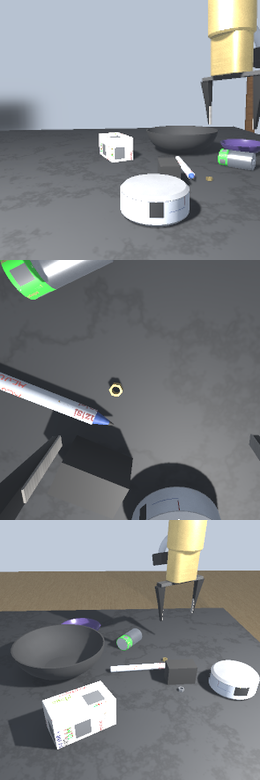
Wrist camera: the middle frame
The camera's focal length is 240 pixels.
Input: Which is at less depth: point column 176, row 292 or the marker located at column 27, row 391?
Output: point column 176, row 292
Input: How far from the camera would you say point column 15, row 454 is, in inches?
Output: Roughly 9 in from the viewpoint.
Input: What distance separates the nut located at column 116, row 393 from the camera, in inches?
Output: The nut located at column 116, row 393 sits about 8 in away.
